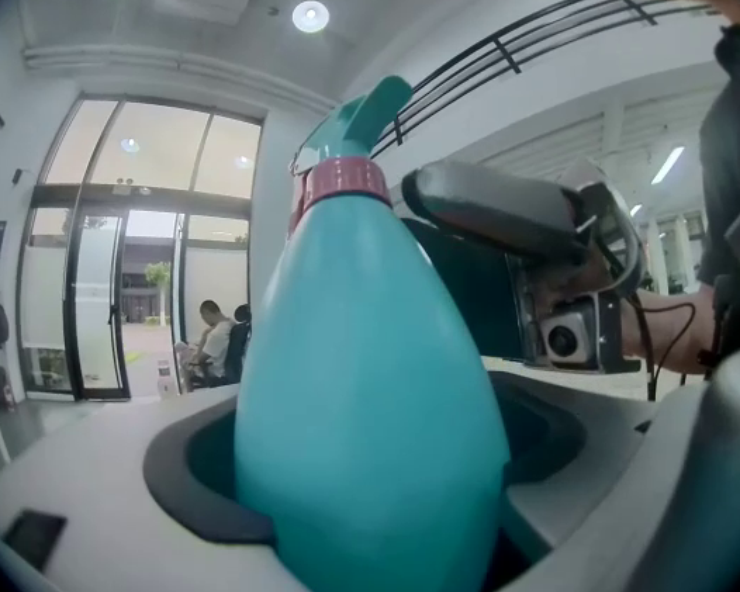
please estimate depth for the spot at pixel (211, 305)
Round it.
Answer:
1.9 m
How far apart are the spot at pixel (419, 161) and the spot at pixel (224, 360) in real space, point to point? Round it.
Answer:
2.6 m
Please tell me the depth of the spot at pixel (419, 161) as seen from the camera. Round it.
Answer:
1.8 m
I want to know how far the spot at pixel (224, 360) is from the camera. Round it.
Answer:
1.7 m
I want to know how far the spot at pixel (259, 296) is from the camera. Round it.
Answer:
2.5 m
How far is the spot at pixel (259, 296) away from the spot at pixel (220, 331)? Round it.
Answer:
0.9 m
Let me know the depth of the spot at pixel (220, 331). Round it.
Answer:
1.7 m
